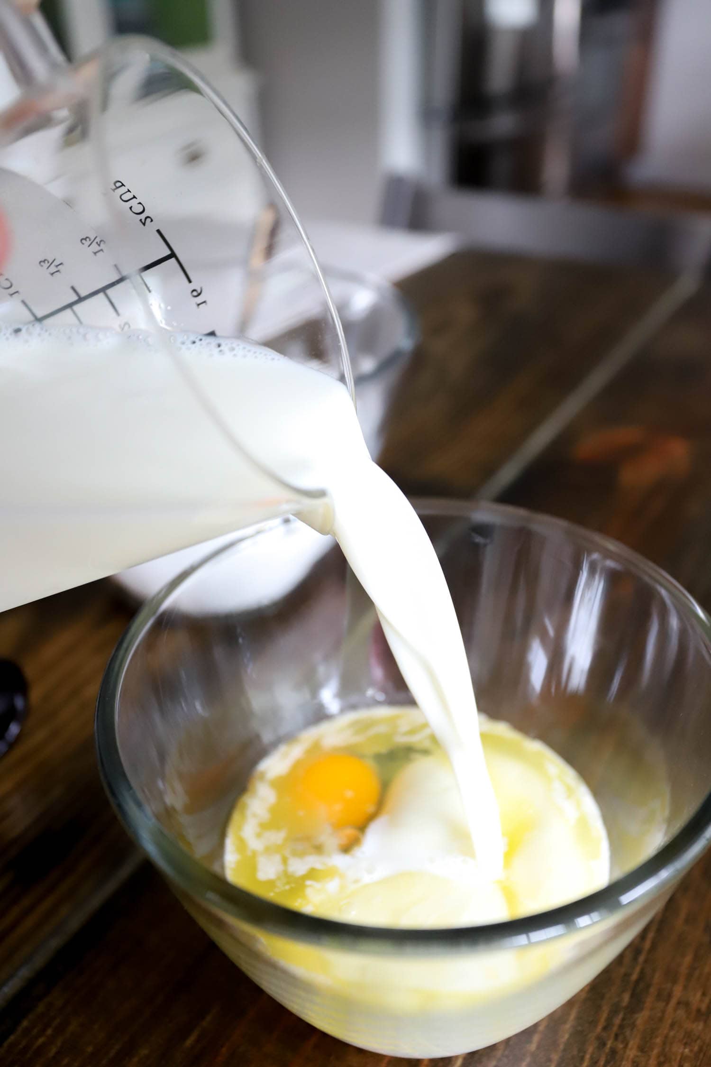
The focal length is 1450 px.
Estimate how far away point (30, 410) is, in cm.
46.6
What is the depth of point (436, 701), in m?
0.526
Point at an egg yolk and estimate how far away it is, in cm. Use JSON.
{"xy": [339, 790], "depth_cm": 55.4}
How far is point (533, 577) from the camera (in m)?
0.581
